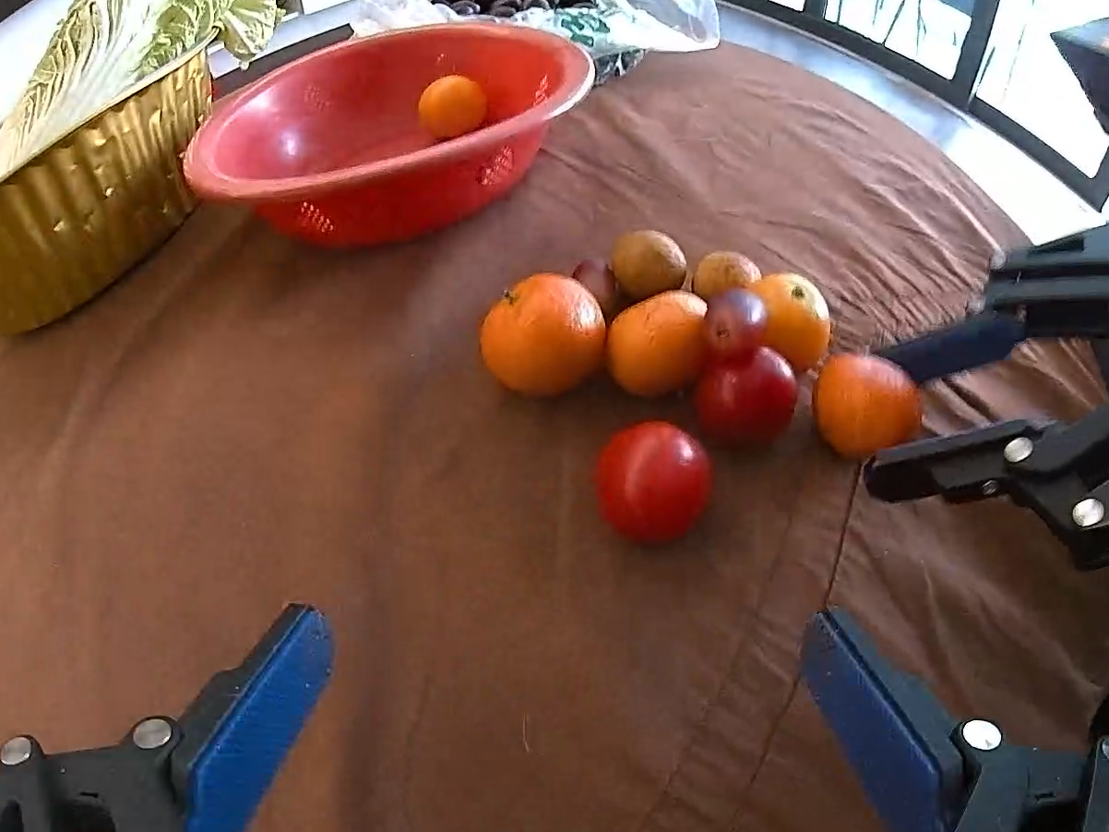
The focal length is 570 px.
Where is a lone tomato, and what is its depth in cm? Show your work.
Location: (653, 479)
Endpoints: (650, 420), (658, 544)
Size in pixels = √((658 − 650)² + (544 − 420)²) = 124 px
True size ≈ 3.3 cm
Depth = focal length × true size ÷ size in pixels = 570 × 3.3 ÷ 124 = 15.2 cm
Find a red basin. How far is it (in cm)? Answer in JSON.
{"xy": [390, 126], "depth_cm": 28.6}
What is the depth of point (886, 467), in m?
0.146
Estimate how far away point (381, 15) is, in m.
0.278
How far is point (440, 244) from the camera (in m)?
0.230
